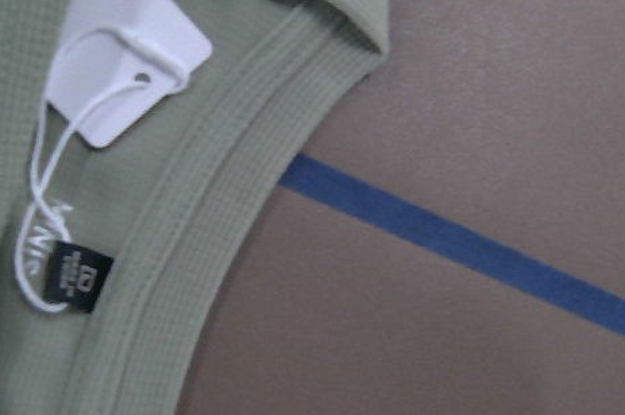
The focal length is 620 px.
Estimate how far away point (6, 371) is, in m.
0.151
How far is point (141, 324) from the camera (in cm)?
15.6
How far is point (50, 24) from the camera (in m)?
0.151
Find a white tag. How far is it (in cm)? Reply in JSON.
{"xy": [126, 34], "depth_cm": 15.4}
